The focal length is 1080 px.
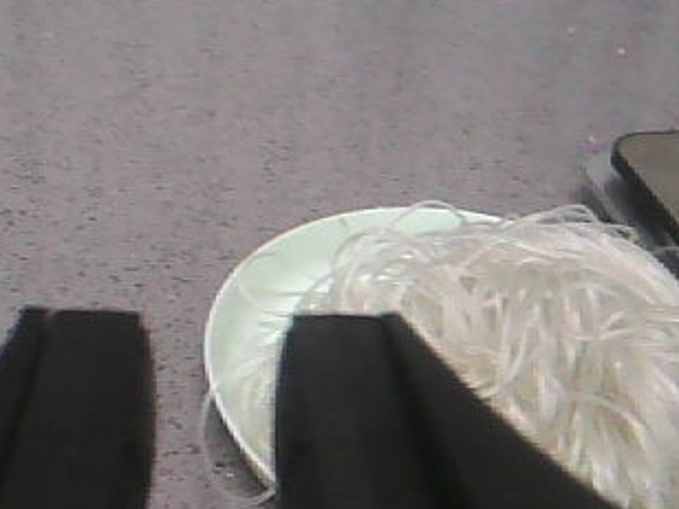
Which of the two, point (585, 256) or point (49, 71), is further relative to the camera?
point (49, 71)

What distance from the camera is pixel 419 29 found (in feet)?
2.245

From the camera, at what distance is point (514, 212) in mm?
516

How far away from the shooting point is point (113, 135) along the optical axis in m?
0.541

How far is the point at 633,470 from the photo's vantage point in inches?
13.73

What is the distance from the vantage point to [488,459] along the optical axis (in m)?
0.085

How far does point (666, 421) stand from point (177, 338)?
0.176 metres

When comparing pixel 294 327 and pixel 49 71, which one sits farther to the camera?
pixel 49 71

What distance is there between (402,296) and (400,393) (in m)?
0.266

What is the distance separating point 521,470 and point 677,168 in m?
0.430

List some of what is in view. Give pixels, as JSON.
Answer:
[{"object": "plate", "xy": [281, 296]}]

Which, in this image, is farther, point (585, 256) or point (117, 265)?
point (117, 265)

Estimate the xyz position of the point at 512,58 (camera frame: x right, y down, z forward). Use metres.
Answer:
(0.105, -0.119, 0.661)

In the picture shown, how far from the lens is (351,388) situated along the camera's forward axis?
0.101 meters

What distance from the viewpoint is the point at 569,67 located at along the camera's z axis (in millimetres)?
656

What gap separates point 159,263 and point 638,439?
0.668 feet

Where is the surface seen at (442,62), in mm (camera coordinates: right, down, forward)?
(61, -114, 647)

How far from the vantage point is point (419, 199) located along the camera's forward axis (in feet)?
1.698
